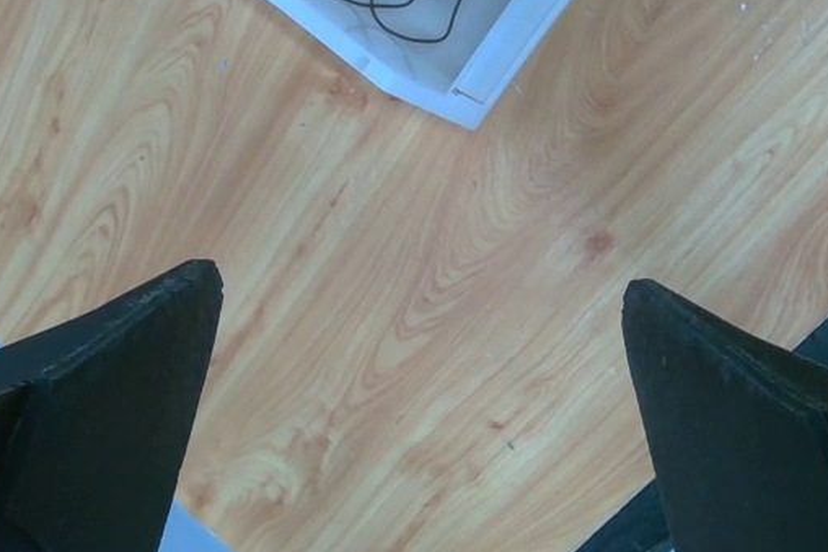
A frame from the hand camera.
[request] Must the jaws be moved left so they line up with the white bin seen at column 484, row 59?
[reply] No.
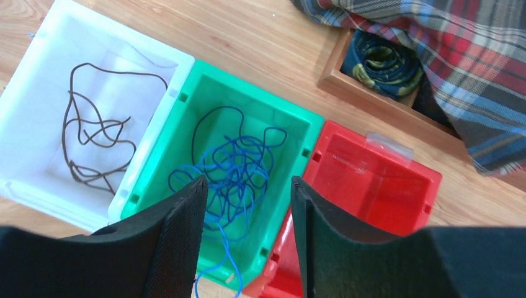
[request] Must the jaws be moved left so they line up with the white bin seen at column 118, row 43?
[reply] Yes.
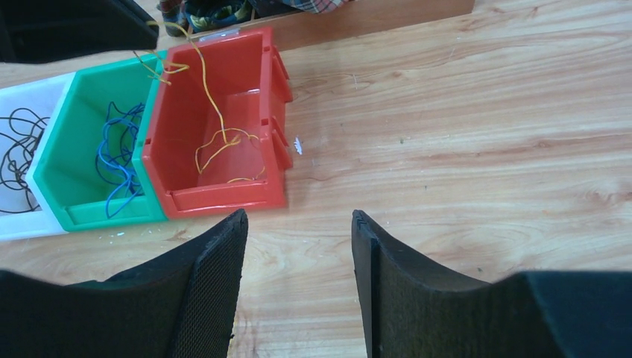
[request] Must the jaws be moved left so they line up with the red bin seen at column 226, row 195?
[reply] Yes.
